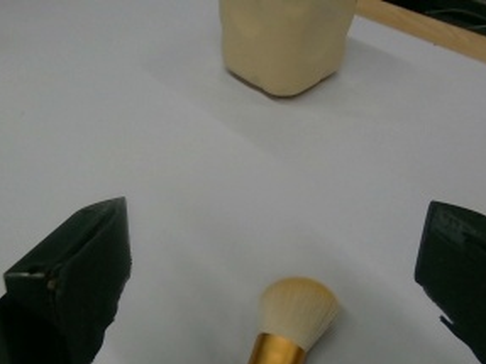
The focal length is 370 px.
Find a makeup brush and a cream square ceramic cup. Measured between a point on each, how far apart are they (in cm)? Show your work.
Makeup brush: pixel (298, 302), depth ≈ 16.4 cm
Cream square ceramic cup: pixel (283, 34), depth ≈ 24.7 cm
Gap in the image plane ≈ 15.7 cm
Depth gap = 24.7 - 16.4 = 8.3 cm
Distance = √(gap in the image plane² + depth gap²) = √(15.7² + 8.3²) = 17.8 cm
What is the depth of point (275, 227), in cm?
21.6
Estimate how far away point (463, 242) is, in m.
0.076
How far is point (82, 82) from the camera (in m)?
0.313
